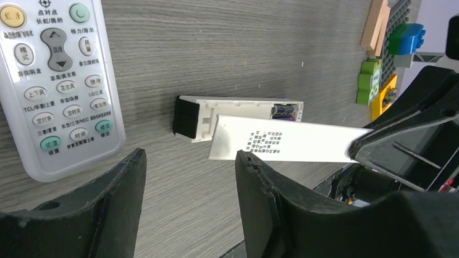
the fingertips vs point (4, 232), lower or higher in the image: higher
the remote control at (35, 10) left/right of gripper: left
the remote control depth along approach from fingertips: 1.9 cm
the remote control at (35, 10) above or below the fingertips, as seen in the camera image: above
